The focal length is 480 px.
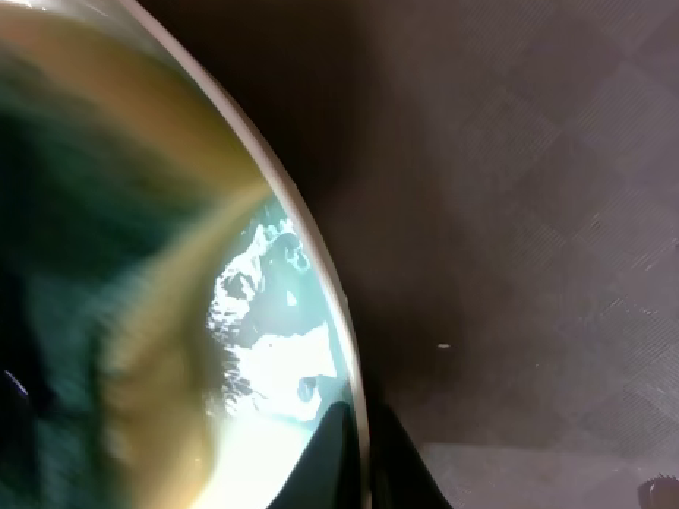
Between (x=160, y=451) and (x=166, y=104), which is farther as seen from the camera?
(x=160, y=451)

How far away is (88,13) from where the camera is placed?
94 mm

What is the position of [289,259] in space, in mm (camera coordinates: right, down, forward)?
(-10, 1, 94)

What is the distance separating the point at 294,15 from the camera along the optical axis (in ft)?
0.264

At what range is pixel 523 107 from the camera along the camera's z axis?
73mm

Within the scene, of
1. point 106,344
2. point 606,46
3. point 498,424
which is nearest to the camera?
point 606,46

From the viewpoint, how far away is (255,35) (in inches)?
3.29

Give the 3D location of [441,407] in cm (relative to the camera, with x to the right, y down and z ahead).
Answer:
(2.0, 3.1, 9.4)

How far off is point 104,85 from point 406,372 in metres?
0.082

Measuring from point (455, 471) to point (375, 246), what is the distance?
0.051 m

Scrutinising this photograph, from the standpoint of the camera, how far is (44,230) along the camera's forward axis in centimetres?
10.7

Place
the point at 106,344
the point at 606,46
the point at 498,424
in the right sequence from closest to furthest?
1. the point at 606,46
2. the point at 498,424
3. the point at 106,344

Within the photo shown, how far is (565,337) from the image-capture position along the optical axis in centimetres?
8.1

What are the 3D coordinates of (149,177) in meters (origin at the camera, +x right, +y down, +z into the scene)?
(-0.037, -0.015, 0.095)

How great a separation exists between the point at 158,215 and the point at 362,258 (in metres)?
0.043

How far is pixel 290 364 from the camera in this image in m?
0.101

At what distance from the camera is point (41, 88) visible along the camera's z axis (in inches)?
3.81

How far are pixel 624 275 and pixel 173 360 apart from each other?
0.095 meters

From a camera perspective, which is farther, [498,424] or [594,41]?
[498,424]

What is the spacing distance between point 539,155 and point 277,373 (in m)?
0.068

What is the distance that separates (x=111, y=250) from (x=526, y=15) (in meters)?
0.090

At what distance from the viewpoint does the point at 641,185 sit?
0.071m

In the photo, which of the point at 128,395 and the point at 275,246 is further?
the point at 128,395
